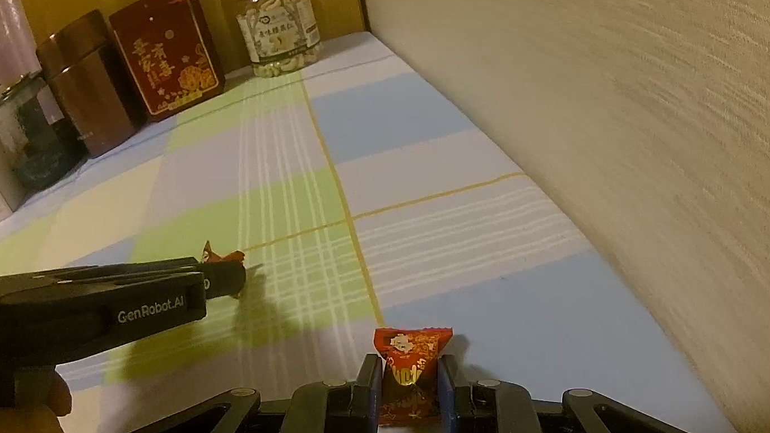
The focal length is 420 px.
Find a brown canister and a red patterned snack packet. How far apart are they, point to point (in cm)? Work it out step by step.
Brown canister: at (84, 72), depth ~ 38.3 cm
Red patterned snack packet: at (411, 353), depth ~ 14.5 cm
Difference across the image ~ 50.8 cm
Depth difference = 38.3 - 14.5 = 23.8 cm
Distance = sqrt(difference across the image**2 + depth difference**2) = sqrt(50.8**2 + 23.8**2) = 56.1 cm
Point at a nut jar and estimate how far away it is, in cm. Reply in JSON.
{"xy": [274, 14], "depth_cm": 43.1}
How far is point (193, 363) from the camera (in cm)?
20.2
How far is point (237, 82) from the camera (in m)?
0.509
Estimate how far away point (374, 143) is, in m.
0.323
